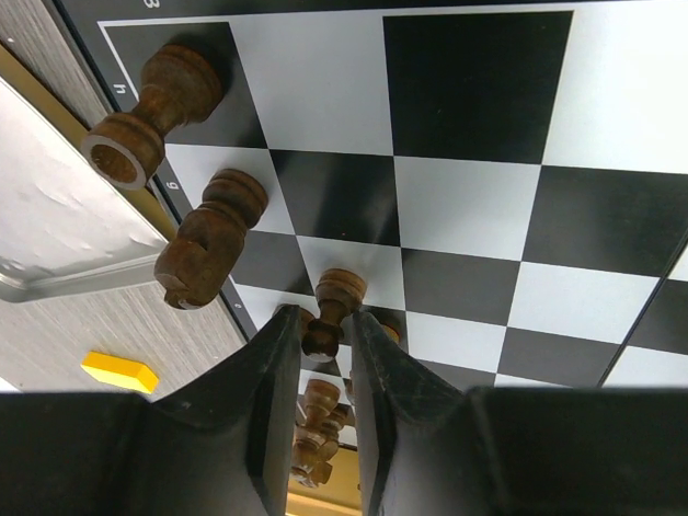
Input: The board at [520, 155] to the right of fingertips? Reply YES or NO.
Output: YES
Input: On the screen, which way vertically is the board at [520, 155] from the corner square at [476, 61]? Up or down?
Output: down
Input: Quick question: if the gripper goes left, does it move away from the corner square at [476, 61]? Reply YES or NO.
Output: YES
